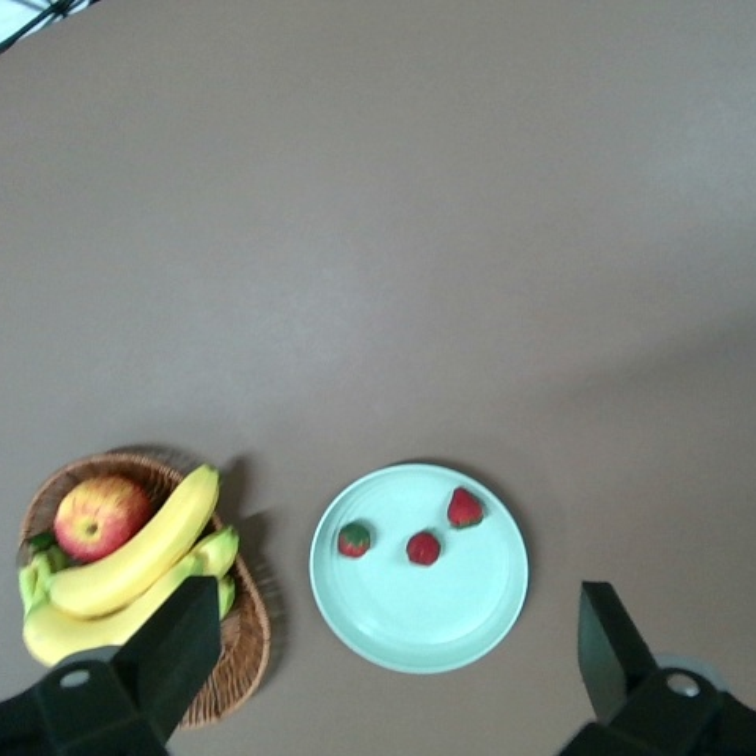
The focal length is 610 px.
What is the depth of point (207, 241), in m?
0.553
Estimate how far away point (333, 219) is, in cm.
54.1
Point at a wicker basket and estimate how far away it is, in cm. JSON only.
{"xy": [240, 670], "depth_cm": 58.9}
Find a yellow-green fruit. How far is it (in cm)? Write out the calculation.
Location: (96, 589)
Edges: (62, 610), (218, 494)
Apparent size = sqrt((218 - 62)^2 + (610 - 494)^2) = 194 px
True size: about 16.1 cm
Depth = focal length * true size / apparent size = 610 * 16.1 / 194 = 50.6 cm
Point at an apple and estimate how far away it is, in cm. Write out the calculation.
Location: (107, 507)
Edges: (72, 489), (125, 541)
Apparent size = sqrt((125 - 72)^2 + (541 - 489)^2) = 74 px
True size: about 6.5 cm
Depth = focal length * true size / apparent size = 610 * 6.5 / 74 = 53.6 cm
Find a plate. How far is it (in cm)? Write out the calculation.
Location: (405, 615)
Edges: (311, 568), (528, 568)
Apparent size = 528 - 311 = 217 px
True size: about 20.1 cm
Depth = focal length * true size / apparent size = 610 * 20.1 / 217 = 56.5 cm
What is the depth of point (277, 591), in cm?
59.5
